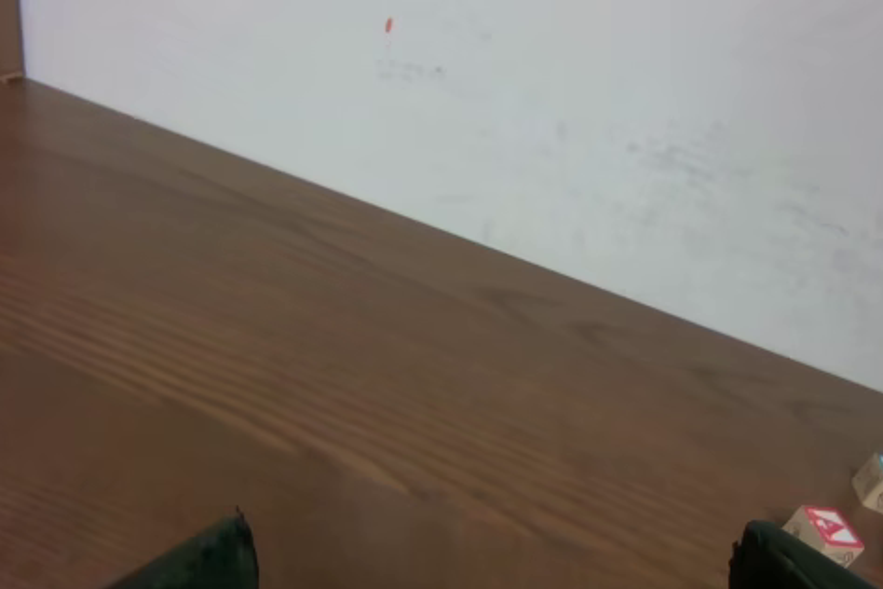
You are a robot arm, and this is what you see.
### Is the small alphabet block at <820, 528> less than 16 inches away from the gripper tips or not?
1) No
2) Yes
2

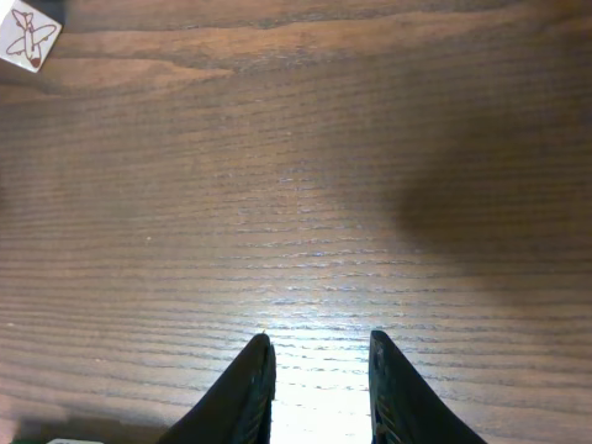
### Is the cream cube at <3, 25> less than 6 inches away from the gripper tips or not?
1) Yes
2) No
2

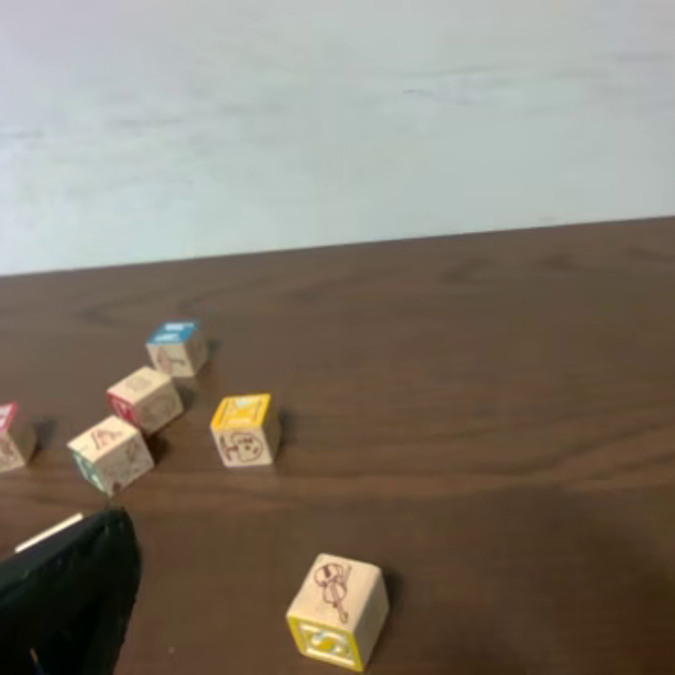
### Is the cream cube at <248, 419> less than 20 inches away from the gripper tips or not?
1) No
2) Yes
2

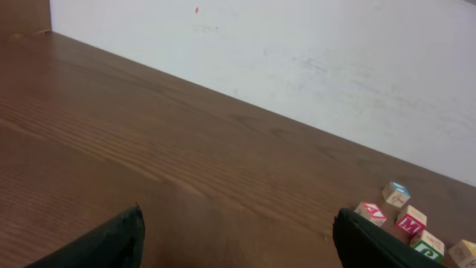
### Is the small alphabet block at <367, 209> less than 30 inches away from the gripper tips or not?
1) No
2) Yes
2

